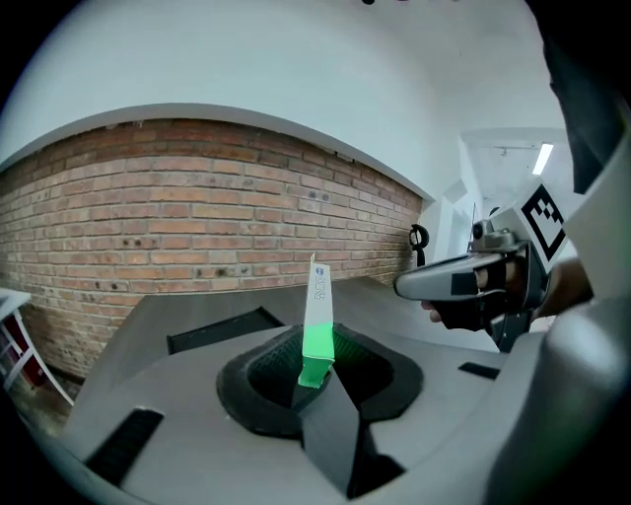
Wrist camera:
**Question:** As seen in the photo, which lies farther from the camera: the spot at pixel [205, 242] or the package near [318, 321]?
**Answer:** the spot at pixel [205, 242]

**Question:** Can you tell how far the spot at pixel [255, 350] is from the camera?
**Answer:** about 0.064 metres

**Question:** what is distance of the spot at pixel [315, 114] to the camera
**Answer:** about 0.451 metres

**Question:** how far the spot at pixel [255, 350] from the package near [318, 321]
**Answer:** about 0.055 metres

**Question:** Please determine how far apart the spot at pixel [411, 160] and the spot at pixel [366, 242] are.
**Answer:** about 0.640 metres

